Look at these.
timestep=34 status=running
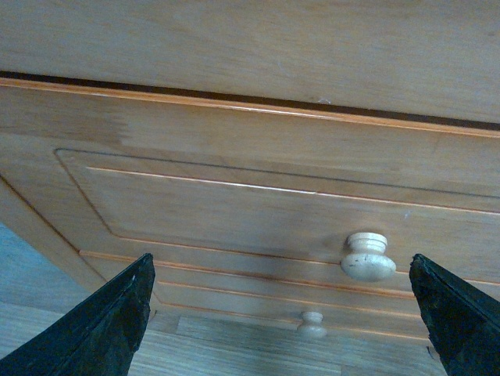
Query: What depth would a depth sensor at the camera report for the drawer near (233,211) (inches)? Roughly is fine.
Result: 6 inches
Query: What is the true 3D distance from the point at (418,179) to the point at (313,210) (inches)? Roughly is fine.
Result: 2 inches
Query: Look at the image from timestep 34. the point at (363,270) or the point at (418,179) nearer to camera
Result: The point at (418,179)
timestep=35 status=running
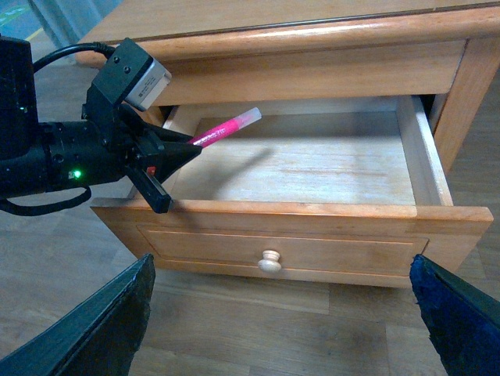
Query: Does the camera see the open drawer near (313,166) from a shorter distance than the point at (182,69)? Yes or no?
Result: No
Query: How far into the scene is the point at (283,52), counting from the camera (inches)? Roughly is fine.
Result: 13 inches
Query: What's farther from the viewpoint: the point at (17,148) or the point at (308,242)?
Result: The point at (308,242)
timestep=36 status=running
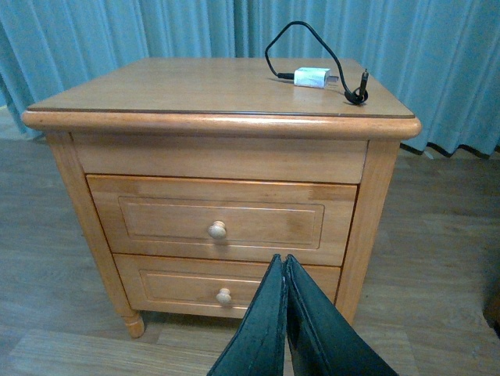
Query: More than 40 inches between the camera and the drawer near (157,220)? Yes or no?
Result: No
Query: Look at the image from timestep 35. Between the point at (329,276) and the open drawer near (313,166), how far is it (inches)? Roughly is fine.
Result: 6 inches
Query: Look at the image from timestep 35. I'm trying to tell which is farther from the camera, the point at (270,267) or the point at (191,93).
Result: The point at (191,93)
